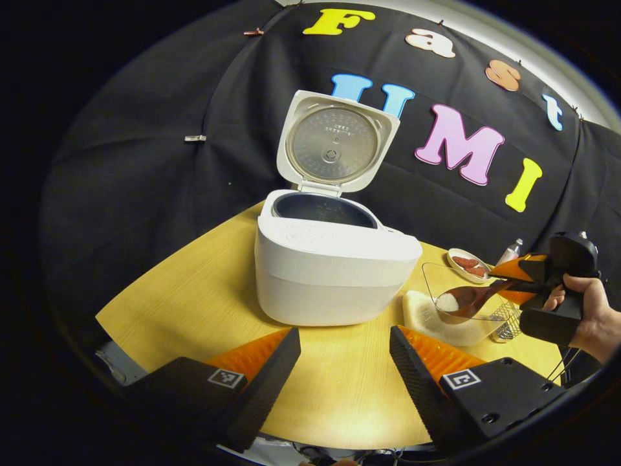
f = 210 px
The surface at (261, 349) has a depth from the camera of 11.1 centimetres.
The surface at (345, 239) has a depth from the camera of 24.0 centimetres.
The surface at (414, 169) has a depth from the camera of 68.2 centimetres.
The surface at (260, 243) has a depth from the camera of 22.8 centimetres.
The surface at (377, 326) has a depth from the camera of 33.3 centimetres.
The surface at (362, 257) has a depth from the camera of 22.2 centimetres.
